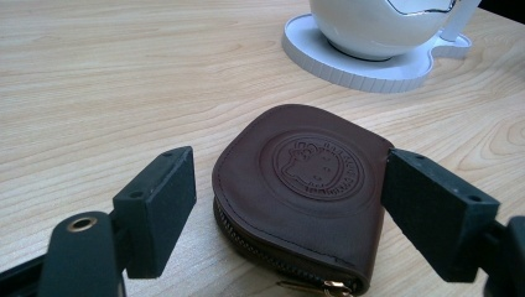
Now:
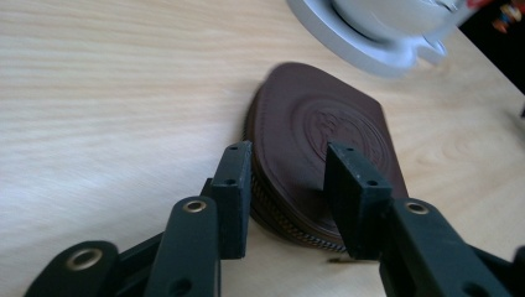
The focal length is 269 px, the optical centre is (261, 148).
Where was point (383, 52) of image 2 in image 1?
[395, 68]
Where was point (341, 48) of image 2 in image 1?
[347, 80]
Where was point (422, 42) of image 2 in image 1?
[440, 42]
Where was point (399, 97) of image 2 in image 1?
[422, 106]
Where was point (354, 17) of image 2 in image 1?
[352, 48]
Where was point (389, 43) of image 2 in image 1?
[400, 58]
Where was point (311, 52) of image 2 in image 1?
[318, 93]
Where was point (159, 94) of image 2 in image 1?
hidden
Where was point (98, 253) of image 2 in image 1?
on the gripper
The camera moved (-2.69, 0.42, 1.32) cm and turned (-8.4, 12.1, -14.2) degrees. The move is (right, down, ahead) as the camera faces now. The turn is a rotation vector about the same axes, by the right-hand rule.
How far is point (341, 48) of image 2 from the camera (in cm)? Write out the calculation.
Match in image 1: (347, 80)
Lens distortion: small
Without the rotation = (347, 80) rotated by (8.4, -12.1, 14.2) degrees = (309, 58)
Disparity in x = 309 - 341 = -32 px
Pixels from centre = 309 - 261 = 48 px
Depth = (focal length · move right - pixels from centre · move ahead) / disparity = (269 · (-2.69) - 48 · 1.32) / (-32) = (-723.61 - 63.36) / (-32) = -786.97 / (-32) = 24.6 cm
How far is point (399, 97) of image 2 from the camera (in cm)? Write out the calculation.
Match in image 1: (422, 106)
Lens distortion: small
Without the rotation = (422, 106) rotated by (8.4, -12.1, 14.2) degrees = (365, 103)
Disparity in x = 365 - 399 = -34 px
Pixels from centre = 365 - 261 = 104 px
Depth = (focal length · move right - pixels from centre · move ahead) / disparity = (269 · (-2.69) - 104 · 1.32) / (-34) = (-723.61 - 137.28) / (-34) = -860.89 / (-34) = 25.3 cm
